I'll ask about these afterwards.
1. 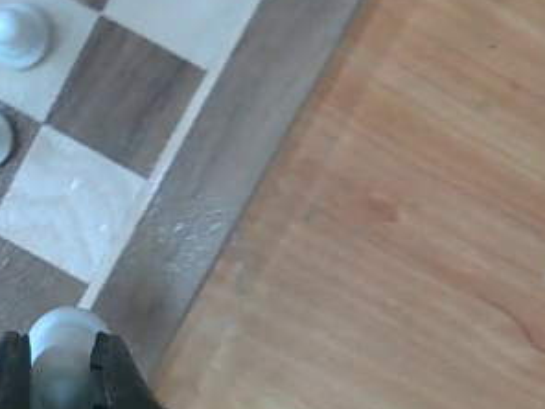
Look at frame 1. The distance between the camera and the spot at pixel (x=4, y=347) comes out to 12 cm.
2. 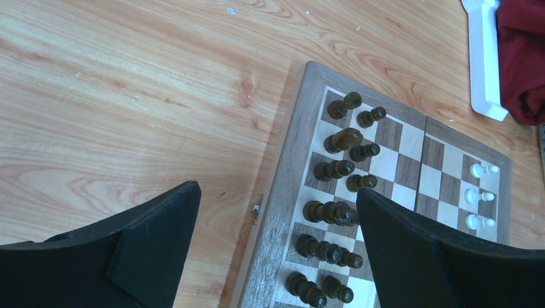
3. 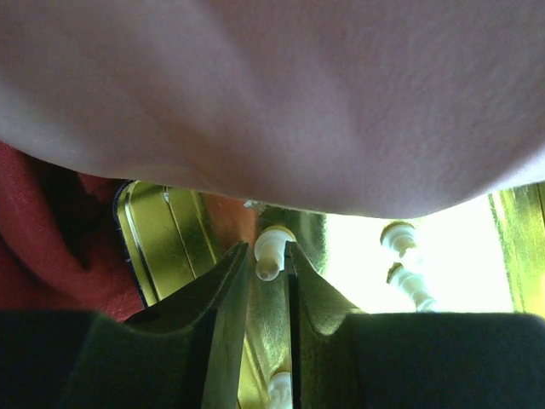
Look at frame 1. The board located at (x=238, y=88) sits 20 cm from the camera.
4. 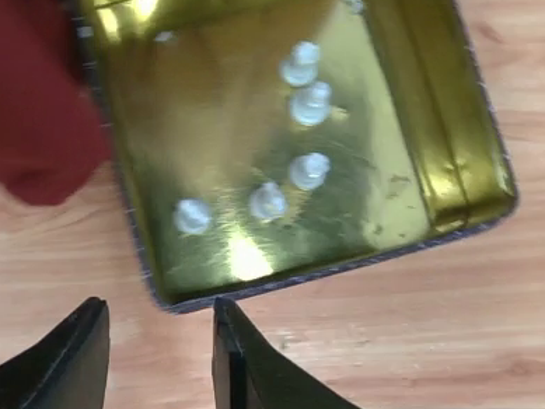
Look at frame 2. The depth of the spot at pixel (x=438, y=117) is 34 cm.
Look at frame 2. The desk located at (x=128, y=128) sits 21 cm from the camera.
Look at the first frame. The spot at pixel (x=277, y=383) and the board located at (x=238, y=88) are 9 cm apart.
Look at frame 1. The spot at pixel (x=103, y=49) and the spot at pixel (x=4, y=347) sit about 9 cm from each other.
